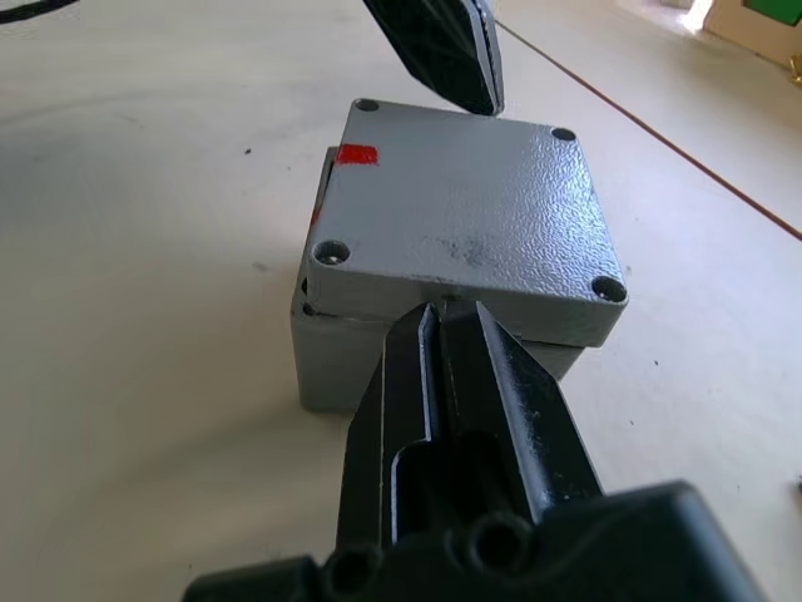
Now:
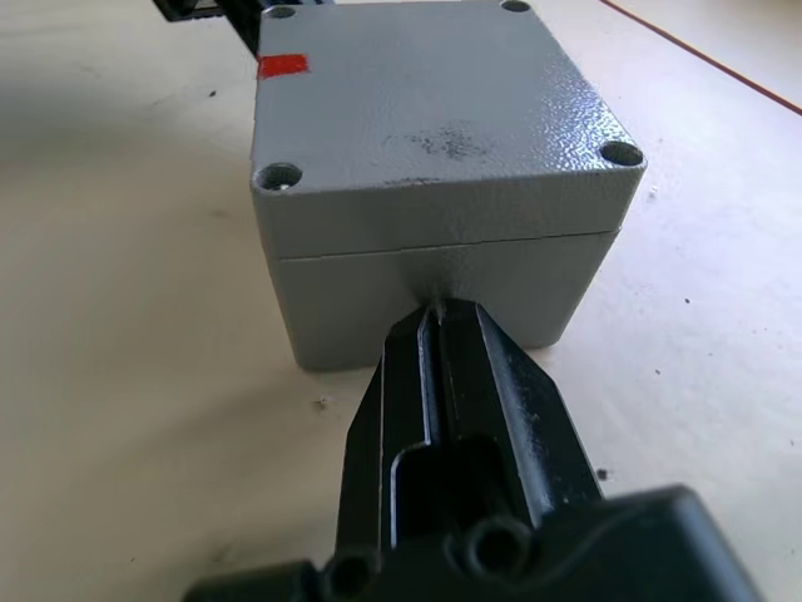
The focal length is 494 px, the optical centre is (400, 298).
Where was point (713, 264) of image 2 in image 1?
[678, 331]
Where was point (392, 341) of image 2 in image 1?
on the gripper
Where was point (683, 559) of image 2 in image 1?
on the gripper
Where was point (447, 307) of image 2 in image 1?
on the gripper
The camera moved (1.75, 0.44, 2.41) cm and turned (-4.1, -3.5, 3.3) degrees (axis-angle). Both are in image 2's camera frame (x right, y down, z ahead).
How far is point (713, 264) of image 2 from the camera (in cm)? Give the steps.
In image 1: (678, 331)
Lens distortion: small
Corrected for the turn = (678, 331) rotated by (4.1, 3.5, -3.3) degrees = (719, 279)
Parallax in y = 279 - 264 = 15 px
Pixels from centre = 279 - 298 = -19 px
Depth = (focal length * move down - pixels from centre * move ahead) / parallax = (494 * 0.44 - (-19) * 2.41) / 15 = (217.36 - (-45.79)) / 15 = 263.15 / 15 = 17.5 cm
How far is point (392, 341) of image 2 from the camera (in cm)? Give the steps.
In image 1: it moves with the camera, so can't triangulate
Estimated depth ~ 9.0 cm
